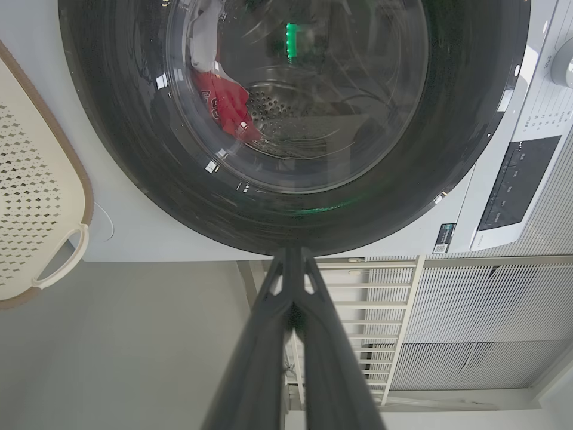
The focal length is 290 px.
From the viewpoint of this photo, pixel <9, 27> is 0.34 m away.
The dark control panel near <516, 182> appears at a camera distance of 0.41 m.
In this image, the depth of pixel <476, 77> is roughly 0.30 m.
